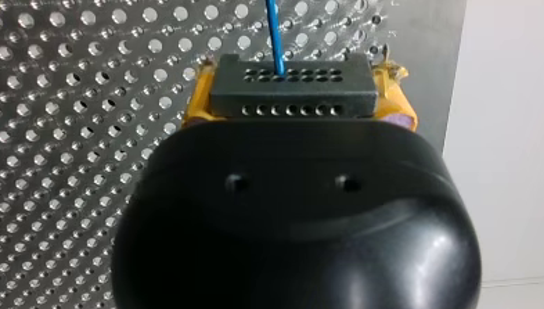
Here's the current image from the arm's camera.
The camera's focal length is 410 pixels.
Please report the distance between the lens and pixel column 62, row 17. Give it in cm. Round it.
About 27 centimetres.
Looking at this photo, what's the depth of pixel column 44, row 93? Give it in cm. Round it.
About 30 centimetres.
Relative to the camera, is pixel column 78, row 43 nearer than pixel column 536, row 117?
Yes.
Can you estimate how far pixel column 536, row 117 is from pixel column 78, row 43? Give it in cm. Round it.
About 97 centimetres.
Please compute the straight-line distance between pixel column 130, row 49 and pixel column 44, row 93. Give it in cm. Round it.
About 7 centimetres.
